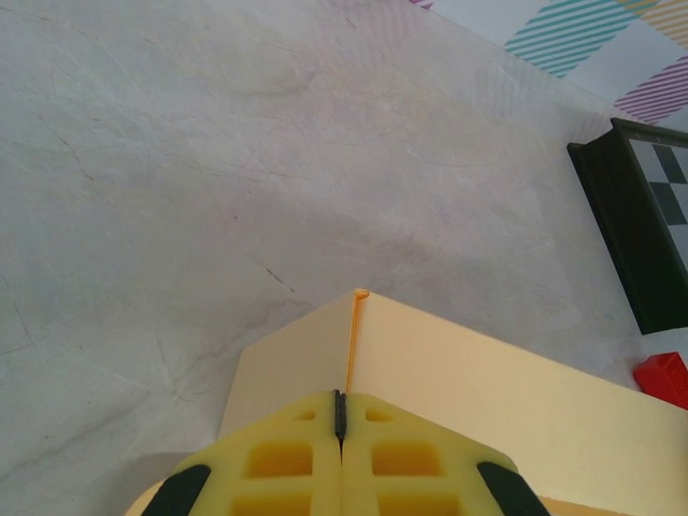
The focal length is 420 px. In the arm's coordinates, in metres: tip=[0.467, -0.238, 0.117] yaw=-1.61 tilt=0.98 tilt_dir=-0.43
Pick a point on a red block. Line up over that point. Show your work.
Red block: at (660, 376)
Where the gripper would land: (221, 432)
Gap right in the image ~ 0.307 m
Gap up in the image ~ 0.038 m
Image right, in the arm's axes = (cos(yaw), sin(yaw)) = (cos(-1.61), sin(-1.61)) = (-0.039, -0.999)
Image up, in the arm's axes = (-sin(yaw), cos(yaw)) = (0.999, -0.039)
Move = gap right * image right + gap up * image up = 0.307 * (-0.039, -0.999) + 0.038 * (0.999, -0.039) = (0.026, -0.308) m
Target = tip + move = (0.467, -0.238) + (0.026, -0.308) = (0.493, -0.546) m
Length of the move = sqrt(0.026**2 + (-0.308)**2) = 0.309 m
Lined up before moving (within 0.02 m)? 0.309 >= 0.02, so no
